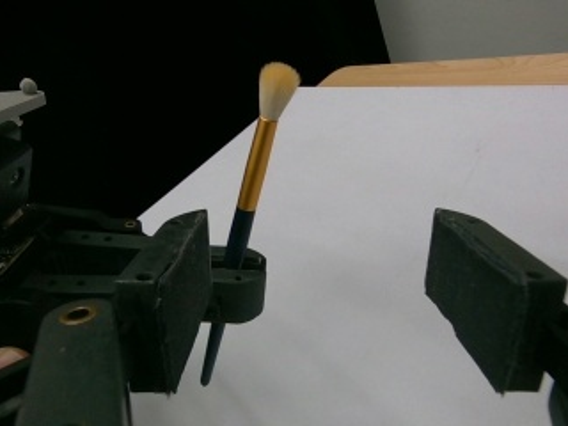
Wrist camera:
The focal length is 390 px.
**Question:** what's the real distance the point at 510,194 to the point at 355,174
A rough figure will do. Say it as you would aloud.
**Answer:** fourteen centimetres

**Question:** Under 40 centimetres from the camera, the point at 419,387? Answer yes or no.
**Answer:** yes

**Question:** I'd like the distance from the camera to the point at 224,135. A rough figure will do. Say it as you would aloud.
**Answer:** one hundred nineteen centimetres

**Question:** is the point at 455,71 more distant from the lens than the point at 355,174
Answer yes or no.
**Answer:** yes

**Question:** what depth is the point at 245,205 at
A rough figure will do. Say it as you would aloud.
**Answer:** fourteen centimetres

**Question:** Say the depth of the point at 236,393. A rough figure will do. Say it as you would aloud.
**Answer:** twenty-five centimetres

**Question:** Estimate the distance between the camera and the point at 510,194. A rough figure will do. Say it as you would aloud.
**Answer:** twenty-seven centimetres

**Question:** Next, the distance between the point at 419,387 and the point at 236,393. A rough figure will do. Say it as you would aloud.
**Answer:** twelve centimetres

